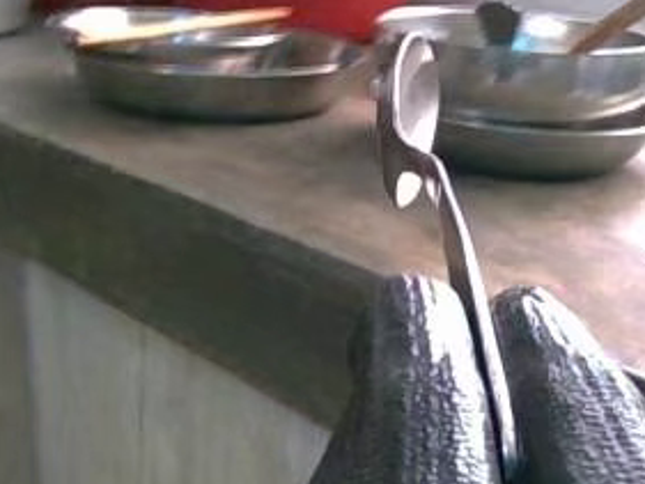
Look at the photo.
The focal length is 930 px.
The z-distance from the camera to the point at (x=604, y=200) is 42.1 centimeters.
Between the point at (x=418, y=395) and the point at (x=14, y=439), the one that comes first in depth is the point at (x=418, y=395).
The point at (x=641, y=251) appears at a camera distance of 36.1 centimeters.
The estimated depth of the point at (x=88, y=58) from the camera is 53.9 centimeters.
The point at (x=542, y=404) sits 7.3 centimeters from the camera.
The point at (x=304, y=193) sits 41.1 centimeters from the camera.
